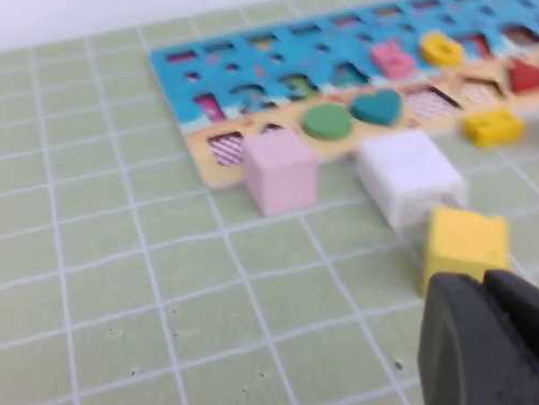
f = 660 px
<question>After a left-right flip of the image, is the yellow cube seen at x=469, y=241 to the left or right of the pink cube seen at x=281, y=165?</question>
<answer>left</answer>
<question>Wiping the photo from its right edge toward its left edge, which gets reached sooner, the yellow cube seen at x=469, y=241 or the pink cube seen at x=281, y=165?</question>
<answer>the yellow cube</answer>
